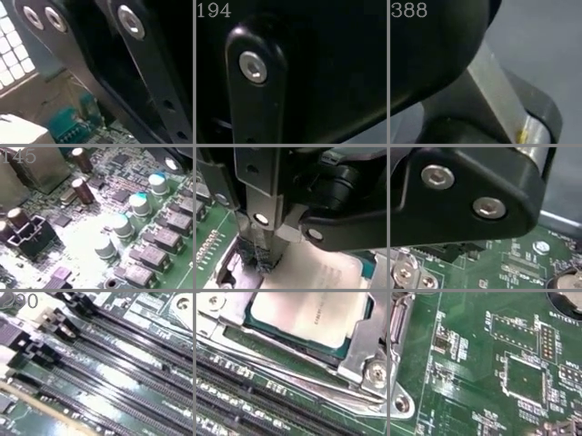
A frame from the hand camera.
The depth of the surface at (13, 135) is 15.7 cm.
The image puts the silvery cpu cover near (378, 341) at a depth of 14.2 cm.
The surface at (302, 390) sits 13.3 cm from the camera.
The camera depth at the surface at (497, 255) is 17.9 cm.
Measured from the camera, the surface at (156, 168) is 19.2 cm away.
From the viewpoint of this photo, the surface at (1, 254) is 15.4 cm away.
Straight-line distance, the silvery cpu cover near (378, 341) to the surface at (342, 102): 10.3 cm.
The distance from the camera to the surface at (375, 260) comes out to 16.5 cm.
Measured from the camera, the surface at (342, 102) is 7.2 cm away.
